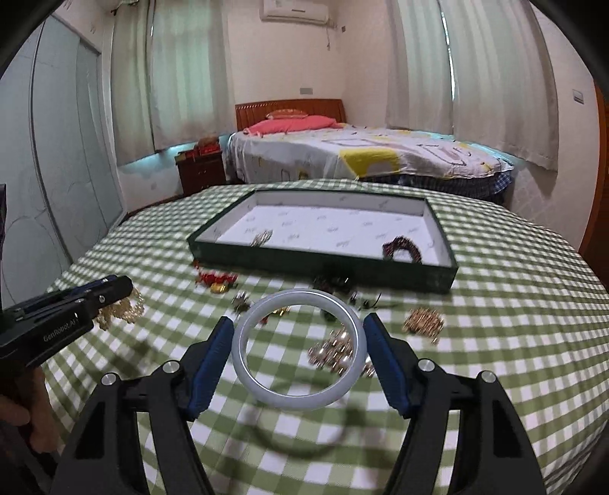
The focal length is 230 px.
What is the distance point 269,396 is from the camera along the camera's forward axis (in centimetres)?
9.5

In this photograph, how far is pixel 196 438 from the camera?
4.62 inches

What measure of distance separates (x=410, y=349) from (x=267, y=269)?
0.211m

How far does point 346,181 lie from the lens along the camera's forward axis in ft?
1.919

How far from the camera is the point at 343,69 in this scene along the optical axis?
2.215 meters

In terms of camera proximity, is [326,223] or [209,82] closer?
[326,223]

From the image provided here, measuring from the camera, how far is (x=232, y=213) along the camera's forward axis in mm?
392

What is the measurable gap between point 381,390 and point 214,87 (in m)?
2.709

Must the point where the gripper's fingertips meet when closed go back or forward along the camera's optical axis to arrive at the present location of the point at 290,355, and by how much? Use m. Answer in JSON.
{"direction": "forward", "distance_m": 0.050}

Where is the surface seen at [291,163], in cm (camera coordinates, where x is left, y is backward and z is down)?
(2.3, -89.0, -39.5)

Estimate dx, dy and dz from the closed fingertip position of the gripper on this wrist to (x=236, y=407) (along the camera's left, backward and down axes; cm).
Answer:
(4.5, -1.2, 7.0)

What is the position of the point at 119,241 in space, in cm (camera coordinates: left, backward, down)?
(40.0, -41.4, -4.4)

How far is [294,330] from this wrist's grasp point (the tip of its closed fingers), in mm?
76

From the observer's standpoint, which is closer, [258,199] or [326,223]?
[326,223]

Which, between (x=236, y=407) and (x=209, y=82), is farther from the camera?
(x=209, y=82)

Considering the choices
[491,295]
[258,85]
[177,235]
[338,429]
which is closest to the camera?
[338,429]

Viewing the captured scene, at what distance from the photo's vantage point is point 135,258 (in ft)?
1.122

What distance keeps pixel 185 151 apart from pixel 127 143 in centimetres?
73.1

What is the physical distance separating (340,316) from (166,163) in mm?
2680

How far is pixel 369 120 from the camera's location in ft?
7.341

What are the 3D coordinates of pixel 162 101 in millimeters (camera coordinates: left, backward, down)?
(1374, -1661, -1636)

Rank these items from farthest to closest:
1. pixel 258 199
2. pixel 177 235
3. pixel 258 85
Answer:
pixel 258 85 → pixel 258 199 → pixel 177 235

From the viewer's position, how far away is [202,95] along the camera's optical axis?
72.38 inches

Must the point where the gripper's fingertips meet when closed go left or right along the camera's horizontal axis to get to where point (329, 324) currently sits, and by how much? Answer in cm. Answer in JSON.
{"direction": "right", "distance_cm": 2.8}

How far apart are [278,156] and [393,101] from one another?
1.613 m

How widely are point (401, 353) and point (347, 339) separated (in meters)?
0.097

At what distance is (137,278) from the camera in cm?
28.8
